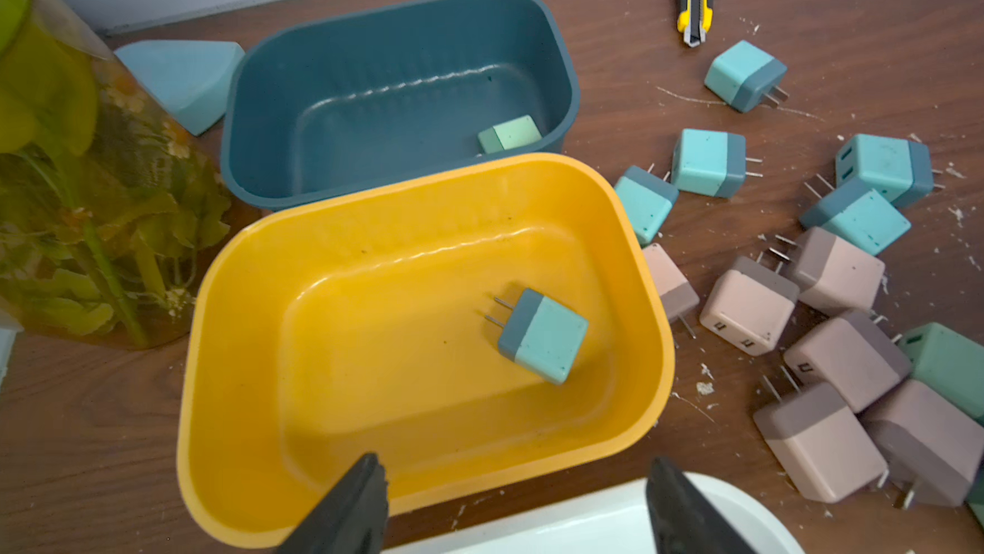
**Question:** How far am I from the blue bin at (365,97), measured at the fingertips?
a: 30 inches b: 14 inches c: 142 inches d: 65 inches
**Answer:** b: 14 inches

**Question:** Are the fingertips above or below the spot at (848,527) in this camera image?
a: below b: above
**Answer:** b: above

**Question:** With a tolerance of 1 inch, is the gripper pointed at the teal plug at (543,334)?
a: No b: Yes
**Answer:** a: No

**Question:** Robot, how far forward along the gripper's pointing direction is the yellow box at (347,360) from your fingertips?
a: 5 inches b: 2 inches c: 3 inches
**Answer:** a: 5 inches

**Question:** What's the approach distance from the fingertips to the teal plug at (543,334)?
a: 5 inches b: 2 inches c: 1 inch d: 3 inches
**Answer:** a: 5 inches

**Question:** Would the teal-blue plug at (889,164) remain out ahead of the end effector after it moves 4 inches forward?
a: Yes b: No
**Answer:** a: Yes

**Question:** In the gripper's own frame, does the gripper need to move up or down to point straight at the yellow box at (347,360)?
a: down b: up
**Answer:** a: down

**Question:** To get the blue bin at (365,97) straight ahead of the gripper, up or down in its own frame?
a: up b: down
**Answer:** a: up

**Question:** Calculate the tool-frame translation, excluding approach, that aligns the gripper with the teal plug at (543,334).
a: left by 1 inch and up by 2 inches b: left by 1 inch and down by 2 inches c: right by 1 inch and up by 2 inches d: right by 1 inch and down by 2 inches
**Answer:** d: right by 1 inch and down by 2 inches

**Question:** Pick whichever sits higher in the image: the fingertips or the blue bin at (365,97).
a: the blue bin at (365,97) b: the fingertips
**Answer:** a: the blue bin at (365,97)

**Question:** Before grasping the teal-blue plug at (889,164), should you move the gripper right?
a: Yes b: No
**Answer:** a: Yes

